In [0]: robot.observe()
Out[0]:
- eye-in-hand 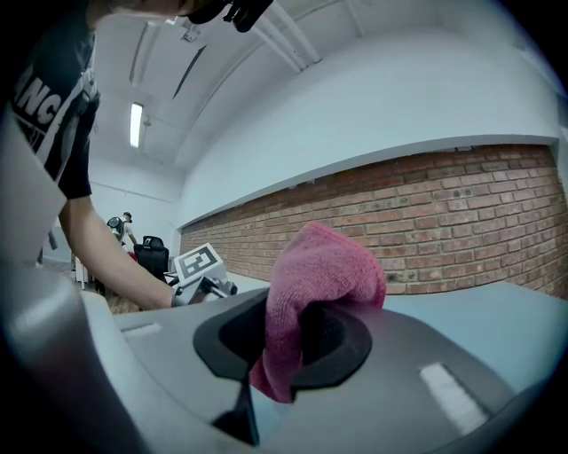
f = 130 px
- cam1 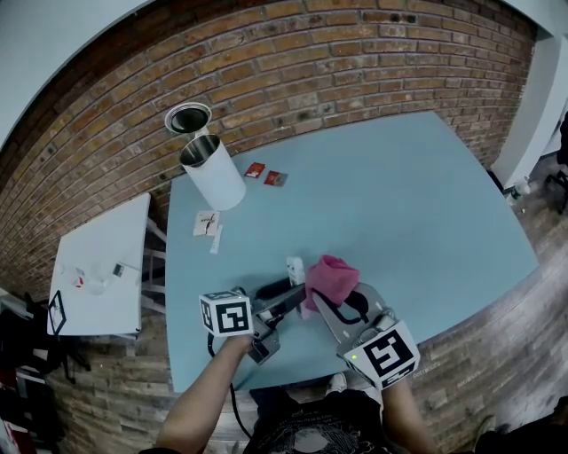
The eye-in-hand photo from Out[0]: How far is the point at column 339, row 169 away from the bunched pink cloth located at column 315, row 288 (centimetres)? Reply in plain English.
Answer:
A straight line from the point at column 339, row 169 to the bunched pink cloth located at column 315, row 288 would be 75.8 cm long.
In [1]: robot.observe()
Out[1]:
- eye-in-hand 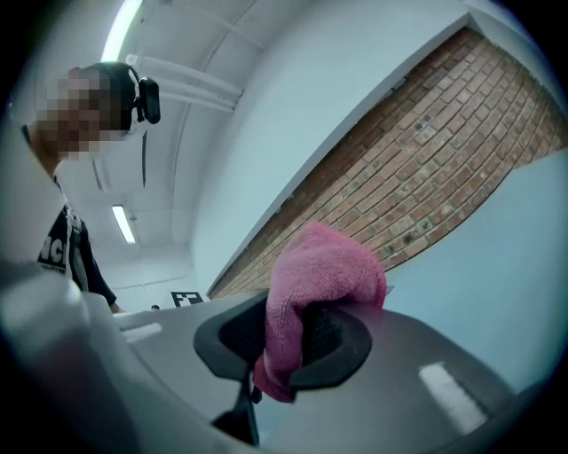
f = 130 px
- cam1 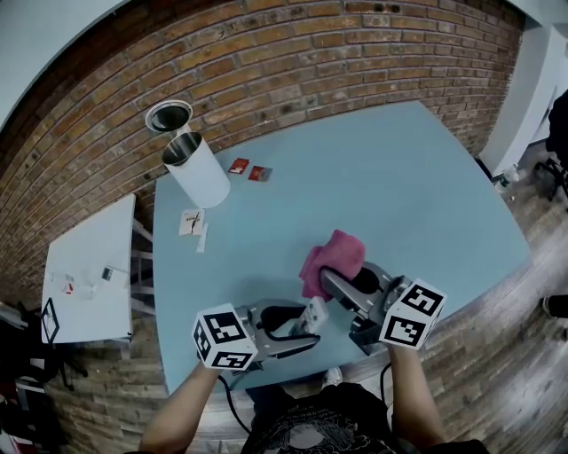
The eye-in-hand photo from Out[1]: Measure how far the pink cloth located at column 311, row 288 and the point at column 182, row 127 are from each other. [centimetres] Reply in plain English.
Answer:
A string stretched from the pink cloth located at column 311, row 288 to the point at column 182, row 127 would measure 243.4 cm.
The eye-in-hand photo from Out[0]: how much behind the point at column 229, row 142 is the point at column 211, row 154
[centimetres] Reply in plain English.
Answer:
Subtracting the depth of the point at column 229, row 142 from that of the point at column 211, row 154 gives 44.6 cm.
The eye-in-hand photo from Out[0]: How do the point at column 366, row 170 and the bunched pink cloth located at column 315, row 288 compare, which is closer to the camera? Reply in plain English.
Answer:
Comparing the point at column 366, row 170 and the bunched pink cloth located at column 315, row 288, the smaller distance from the camera belongs to the bunched pink cloth located at column 315, row 288.
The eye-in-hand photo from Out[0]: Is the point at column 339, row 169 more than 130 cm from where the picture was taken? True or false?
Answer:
False
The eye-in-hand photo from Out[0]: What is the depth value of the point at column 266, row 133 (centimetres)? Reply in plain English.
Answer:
The depth of the point at column 266, row 133 is 106.7 cm.
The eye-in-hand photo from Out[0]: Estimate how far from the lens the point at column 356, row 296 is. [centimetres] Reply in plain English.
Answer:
As far as I can tell, the point at column 356, row 296 is 7.8 cm from the camera.
